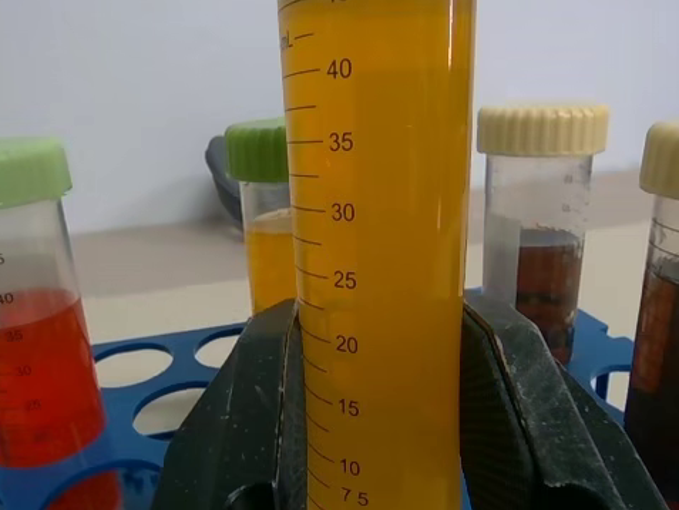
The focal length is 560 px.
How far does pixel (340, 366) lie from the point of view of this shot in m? 0.083 m
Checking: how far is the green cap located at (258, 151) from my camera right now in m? 0.142 m
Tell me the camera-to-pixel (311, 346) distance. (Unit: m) 0.086 m
